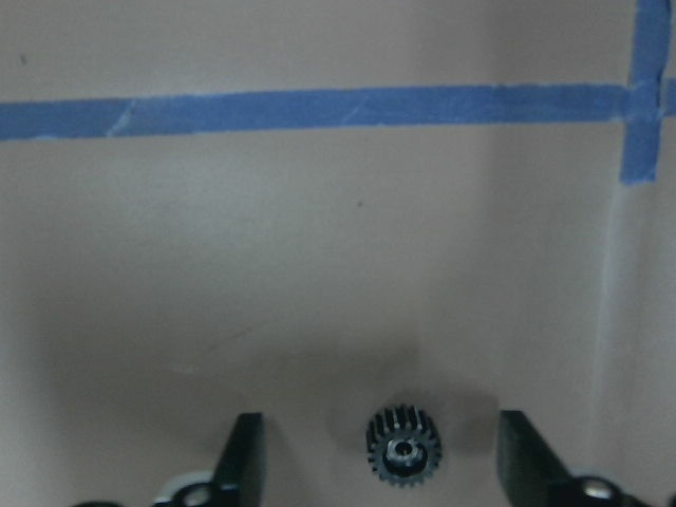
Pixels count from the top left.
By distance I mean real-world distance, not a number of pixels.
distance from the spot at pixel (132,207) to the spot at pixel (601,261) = 5.3 inches
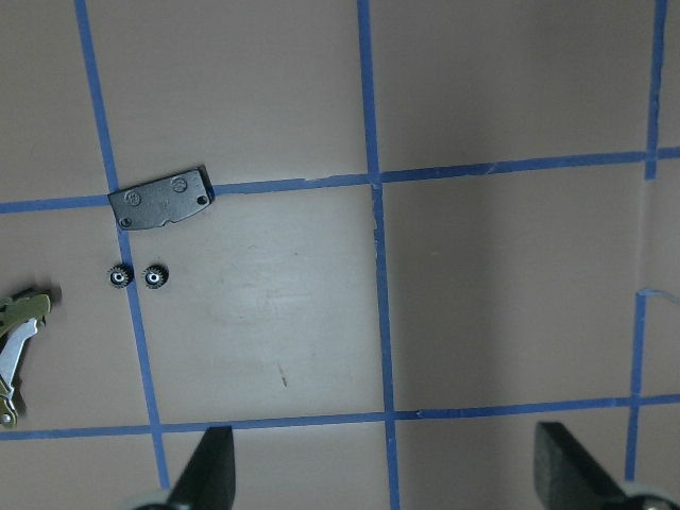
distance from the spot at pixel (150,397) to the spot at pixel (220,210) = 8.2 inches
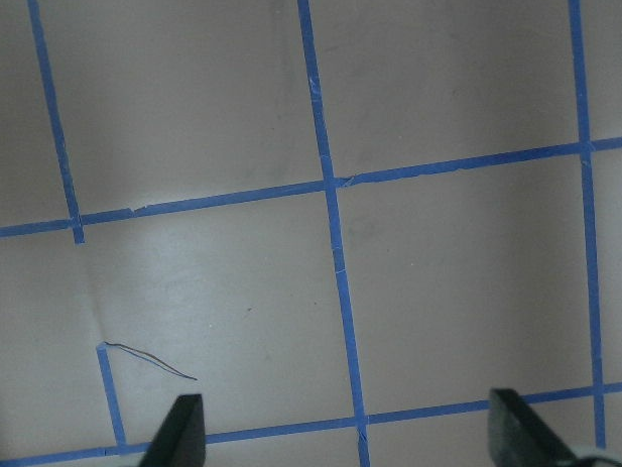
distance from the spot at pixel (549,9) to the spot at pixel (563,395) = 14.5 inches
